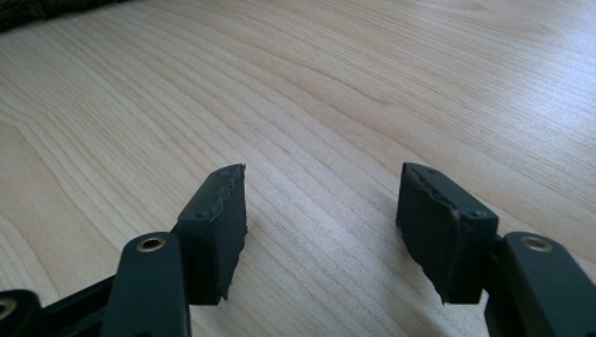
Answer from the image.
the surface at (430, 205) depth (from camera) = 75 mm
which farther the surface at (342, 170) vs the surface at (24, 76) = the surface at (24, 76)
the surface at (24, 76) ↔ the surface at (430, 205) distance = 212 mm
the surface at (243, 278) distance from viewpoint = 103 mm
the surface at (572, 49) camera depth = 149 mm
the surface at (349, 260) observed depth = 104 mm
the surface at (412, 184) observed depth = 83 mm
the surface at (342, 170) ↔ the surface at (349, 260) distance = 36 mm
